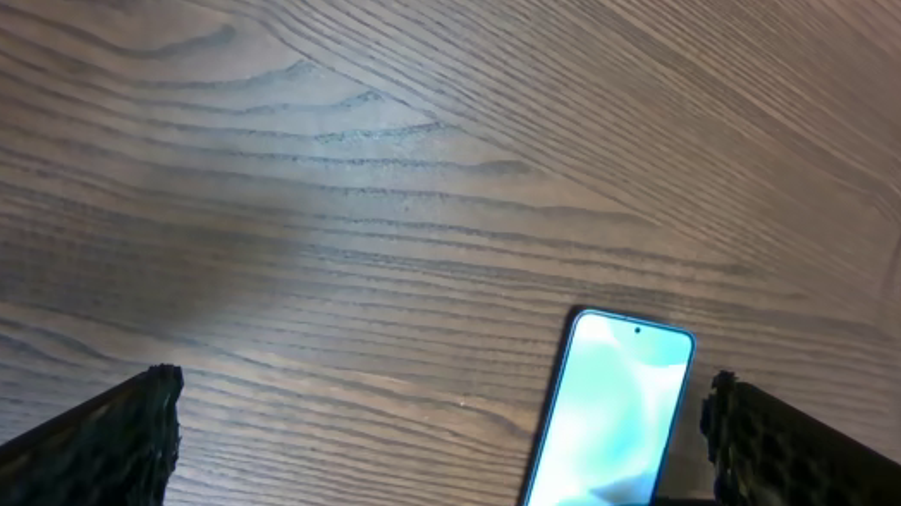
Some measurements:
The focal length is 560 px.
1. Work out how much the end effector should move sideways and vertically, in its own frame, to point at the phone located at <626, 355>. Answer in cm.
right by 9.9; down by 13.8
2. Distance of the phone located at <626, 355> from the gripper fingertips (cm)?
24.2
